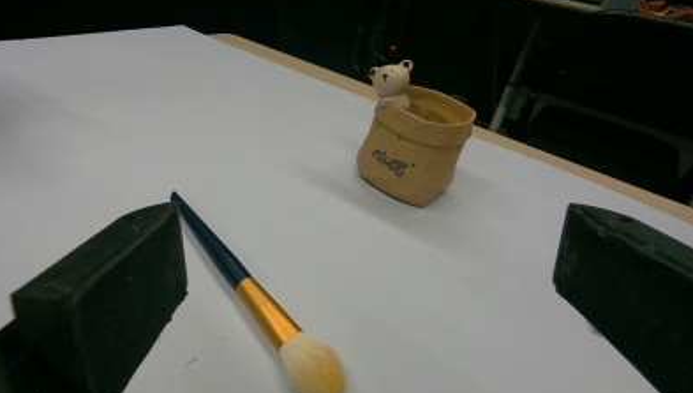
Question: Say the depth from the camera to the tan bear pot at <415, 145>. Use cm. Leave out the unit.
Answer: 29.2

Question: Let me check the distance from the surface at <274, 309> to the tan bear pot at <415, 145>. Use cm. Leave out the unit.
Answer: 16.0

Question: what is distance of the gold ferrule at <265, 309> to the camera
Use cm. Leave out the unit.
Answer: 20.5

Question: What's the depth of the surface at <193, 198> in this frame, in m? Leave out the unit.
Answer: 0.287

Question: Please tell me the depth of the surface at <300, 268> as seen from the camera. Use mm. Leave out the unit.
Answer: 247

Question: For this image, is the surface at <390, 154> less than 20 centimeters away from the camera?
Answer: no

